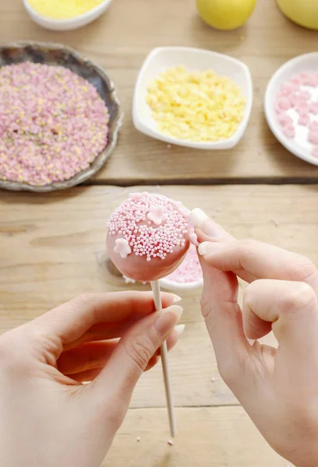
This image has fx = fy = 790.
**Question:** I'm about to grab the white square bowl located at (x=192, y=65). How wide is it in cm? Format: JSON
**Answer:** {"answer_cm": 8.2}

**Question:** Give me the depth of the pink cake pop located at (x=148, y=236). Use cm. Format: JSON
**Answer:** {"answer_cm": 35.7}

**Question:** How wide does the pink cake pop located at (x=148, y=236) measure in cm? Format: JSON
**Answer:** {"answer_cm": 4.0}

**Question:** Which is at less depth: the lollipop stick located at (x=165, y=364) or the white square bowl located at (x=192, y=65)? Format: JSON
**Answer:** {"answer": "lollipop stick"}

